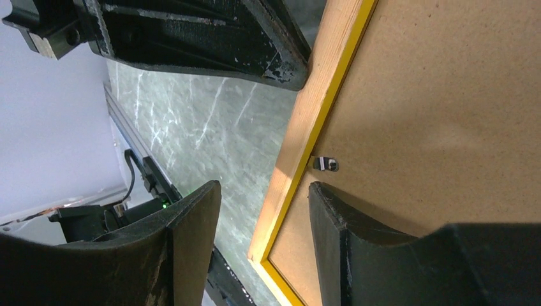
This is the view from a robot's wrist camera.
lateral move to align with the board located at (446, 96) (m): right by 0.063
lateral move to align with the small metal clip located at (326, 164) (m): right by 0.032
